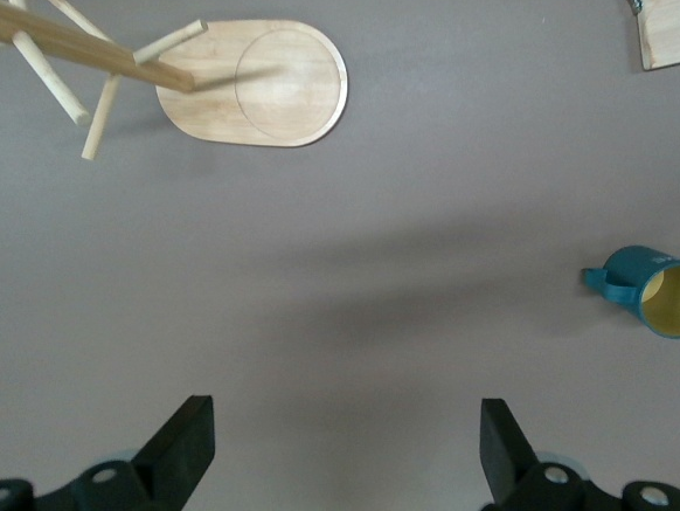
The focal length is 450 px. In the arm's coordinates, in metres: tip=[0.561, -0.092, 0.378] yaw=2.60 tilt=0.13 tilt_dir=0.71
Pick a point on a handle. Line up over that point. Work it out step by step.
Handle: pixel (596, 277)
Where the gripper would land: (382, 218)
Gap right in the picture ≈ 0.244 m
Gap up in the picture ≈ -0.066 m
Picture right, in the arm's axes = (cos(yaw), sin(yaw)) = (cos(2.60), sin(2.60)) = (-0.857, 0.516)
Picture up, in the arm's axes = (-sin(yaw), cos(yaw)) = (-0.516, -0.857)
Move = gap right × picture right + gap up × picture up = 0.244 × (-0.857, 0.516) + (-0.066) × (-0.516, -0.857) = (-0.175, 0.182) m
New position = tip + move = (0.561, -0.092) + (-0.175, 0.182) = (0.386, 0.090) m
Distance to move = √((-0.175)² + 0.182²) = 0.252 m
Lined up before the move (within 0.02 m)? 0.252 ≥ 0.02, so no
